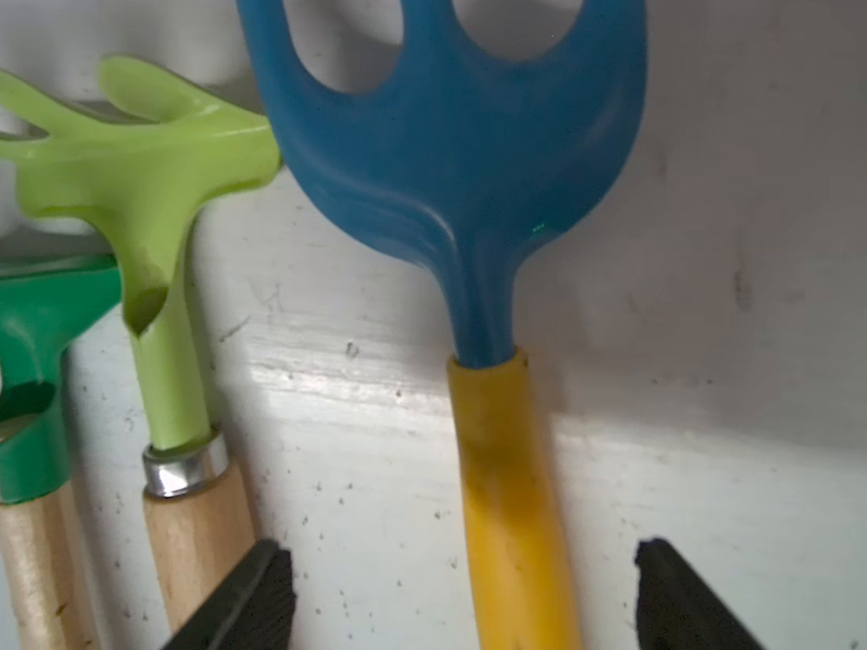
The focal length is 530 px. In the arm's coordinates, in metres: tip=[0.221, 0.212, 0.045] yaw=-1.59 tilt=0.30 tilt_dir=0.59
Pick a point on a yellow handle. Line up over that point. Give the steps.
Yellow handle: pixel (514, 534)
Where the gripper would land: (469, 500)
Gap right in the image: about 0.010 m
Gap up in the image: about -0.007 m
Image right, in the arm's axes = (cos(yaw), sin(yaw)) = (cos(-1.59), sin(-1.59)) = (-0.019, -1.000)
Image up, in the arm's axes = (-sin(yaw), cos(yaw)) = (1.000, -0.019)
Move = gap right * image right + gap up * image up = 0.010 * (-0.019, -1.000) + (-0.007) * (1.000, -0.019) = (-0.007, -0.010) m
Target = tip + move = (0.221, 0.212) + (-0.007, -0.010) = (0.214, 0.202) m
Length of the move = sqrt((-0.007)^2 + (-0.010)^2) = 0.012 m
Lined up to begin with (within 0.02 m)? 0.012 < 0.02, so yes
